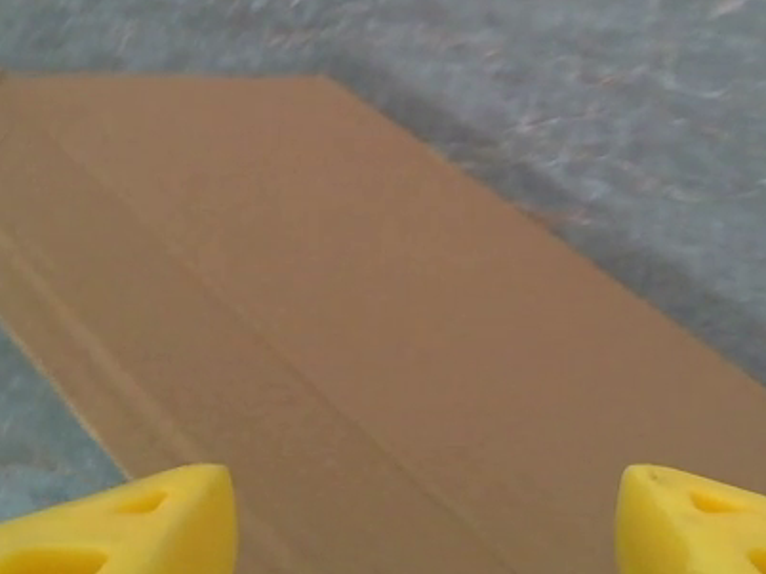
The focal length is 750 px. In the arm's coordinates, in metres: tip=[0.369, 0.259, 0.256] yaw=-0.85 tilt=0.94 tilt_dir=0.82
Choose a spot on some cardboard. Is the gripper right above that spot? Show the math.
Cardboard: pixel (252, 279)
Where the gripper would land: (468, 540)
Gap right in the picture ~ -0.056 m
Gap up in the picture ~ 0.065 m
Picture right, in the arm's axes = (cos(yaw), sin(yaw)) = (cos(-0.85), sin(-0.85)) = (0.660, -0.751)
Picture up, in the arm's axes = (-sin(yaw), cos(yaw)) = (0.751, 0.660)
Move = gap right * picture right + gap up * picture up = -0.056 * (0.660, -0.751) + 0.065 * (0.751, 0.660) = (0.012, 0.085) m
Target = tip + move = (0.369, 0.259) + (0.012, 0.085) = (0.381, 0.344) m
Distance to move = sqrt(0.012**2 + 0.085**2) = 0.086 m
Lined up (within 0.02 m)? 0.086 >= 0.02, so no
